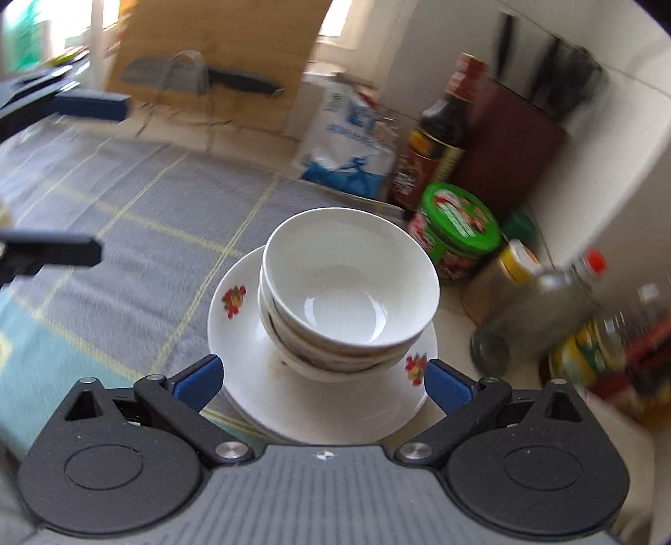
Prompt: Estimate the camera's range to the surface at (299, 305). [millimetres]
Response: The depth is 204 mm.

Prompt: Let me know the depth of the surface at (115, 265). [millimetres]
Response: Approximately 265 mm.

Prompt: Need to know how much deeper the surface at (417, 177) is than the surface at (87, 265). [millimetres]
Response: Around 274 mm, I think.

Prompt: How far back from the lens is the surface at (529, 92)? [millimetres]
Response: 301 mm, roughly.

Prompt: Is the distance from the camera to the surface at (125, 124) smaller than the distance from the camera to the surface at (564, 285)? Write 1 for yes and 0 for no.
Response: 0

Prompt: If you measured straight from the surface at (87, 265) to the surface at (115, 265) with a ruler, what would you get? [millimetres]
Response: The distance is about 201 mm.

